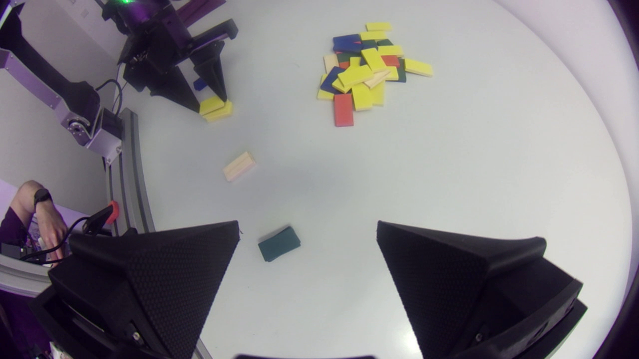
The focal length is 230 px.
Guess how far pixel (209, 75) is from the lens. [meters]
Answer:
0.263
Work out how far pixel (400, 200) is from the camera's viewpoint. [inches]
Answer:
8.9
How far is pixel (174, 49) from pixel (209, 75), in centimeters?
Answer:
6.2
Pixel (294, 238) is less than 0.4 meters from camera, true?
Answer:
Yes
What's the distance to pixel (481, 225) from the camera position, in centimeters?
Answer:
19.5
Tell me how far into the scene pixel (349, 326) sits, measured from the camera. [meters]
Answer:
0.192
